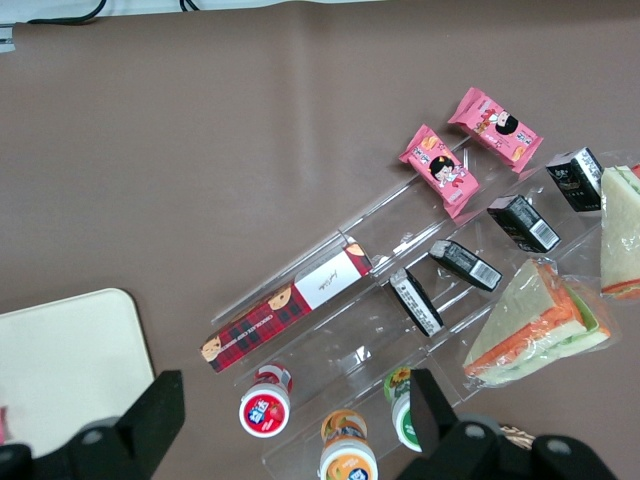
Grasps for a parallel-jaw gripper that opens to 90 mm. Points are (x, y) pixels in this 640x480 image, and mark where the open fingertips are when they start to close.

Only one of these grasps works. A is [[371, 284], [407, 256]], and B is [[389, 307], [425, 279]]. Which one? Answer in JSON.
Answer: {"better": "B", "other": "slips"}

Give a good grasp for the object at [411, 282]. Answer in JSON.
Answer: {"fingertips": [[394, 312], [430, 287]]}

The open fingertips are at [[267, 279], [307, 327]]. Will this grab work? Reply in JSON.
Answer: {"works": true}

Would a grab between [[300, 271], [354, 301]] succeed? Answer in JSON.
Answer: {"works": false, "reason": "off_balance"}

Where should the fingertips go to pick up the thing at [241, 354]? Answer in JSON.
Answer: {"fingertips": [[274, 283], [301, 323]]}

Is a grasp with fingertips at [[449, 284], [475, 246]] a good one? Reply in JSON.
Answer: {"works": true}

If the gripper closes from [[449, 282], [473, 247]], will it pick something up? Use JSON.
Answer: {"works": true}

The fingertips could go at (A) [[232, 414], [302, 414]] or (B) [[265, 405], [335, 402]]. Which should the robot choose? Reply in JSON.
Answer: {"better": "A", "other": "finger_hits_object"}

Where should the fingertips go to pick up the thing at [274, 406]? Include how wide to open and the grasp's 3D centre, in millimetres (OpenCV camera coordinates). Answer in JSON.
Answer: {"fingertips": [[235, 391], [299, 411]], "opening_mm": 77, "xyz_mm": [-66, 186, 442]}

